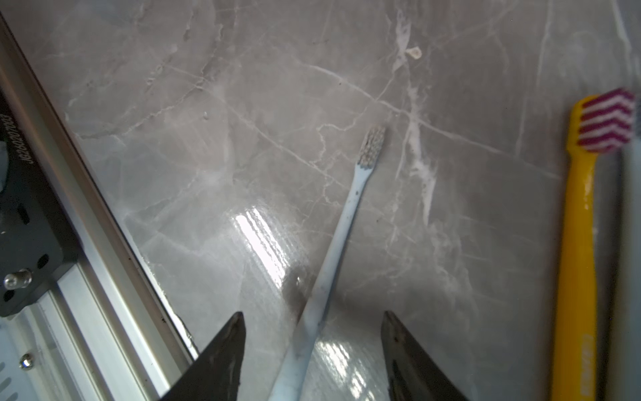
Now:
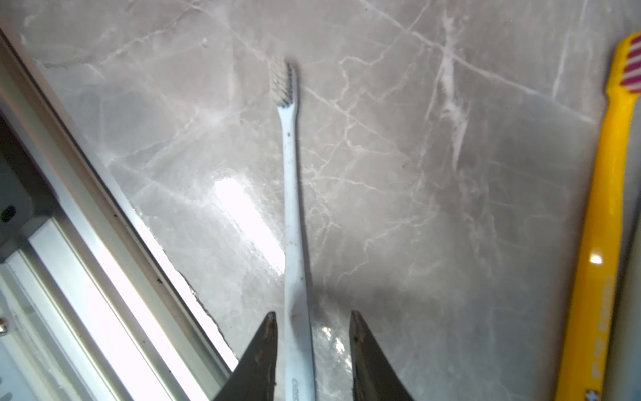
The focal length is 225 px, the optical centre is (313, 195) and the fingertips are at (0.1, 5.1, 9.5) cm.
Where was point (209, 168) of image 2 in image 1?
[206, 222]
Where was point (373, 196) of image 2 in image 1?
[350, 249]
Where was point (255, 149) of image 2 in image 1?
[246, 204]
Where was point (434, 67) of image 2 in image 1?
[401, 130]
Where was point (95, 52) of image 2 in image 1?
[119, 125]
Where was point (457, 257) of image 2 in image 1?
[433, 310]
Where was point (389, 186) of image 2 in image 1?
[365, 239]
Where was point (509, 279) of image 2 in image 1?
[487, 334]
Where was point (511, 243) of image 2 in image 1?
[487, 297]
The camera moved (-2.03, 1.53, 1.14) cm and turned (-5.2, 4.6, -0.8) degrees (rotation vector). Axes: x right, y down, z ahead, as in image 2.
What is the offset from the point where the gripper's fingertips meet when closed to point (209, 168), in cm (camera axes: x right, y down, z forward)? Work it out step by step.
In image 1: (206, 222)
Lens distortion: small, but non-square pixels can throw off triangulation
Depth ~ 12.1 cm
Right of the camera ~ -5.6 cm
Down from the camera ~ -1.3 cm
From the fingertips = (right, down, depth) - fingertips = (-5.6, -1.3, 12.1) - (0.1, 5.1, 9.5) = (-5.7, -6.4, 2.6) cm
Would the fingertips close on that exact spot? no
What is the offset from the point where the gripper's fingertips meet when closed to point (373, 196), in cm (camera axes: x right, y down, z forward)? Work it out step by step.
In image 1: (350, 249)
Lens distortion: small
Without the rotation = (350, 249) rotated by (5.2, -4.6, 0.8) degrees = (331, 228)
Shift in x = 331 - 373 = -42 px
Pixels from centre = 331 - 313 = 18 px
Depth = (focal length * move right - pixels from centre * move ahead) / shift = (225 * (-2.03) - 18 * 1.14) / (-42) = (-456.75 - 20.52) / (-42) = -477.27 / (-42) = 11.4 cm
Right of the camera = (x - centre x) * depth / focal length = (373 - 313) * 11.4 / 225 = 3.0 cm
Down from the camera = (y - centre y) * depth / focal length = (196 - 195) * 11.4 / 225 = 0.1 cm
From the fingertips = (right, down, depth) - fingertips = (3.0, 0.1, 11.4) - (0.1, 5.1, 9.5) = (2.9, -5.0, 1.9) cm
Would the fingertips close on that exact spot? no
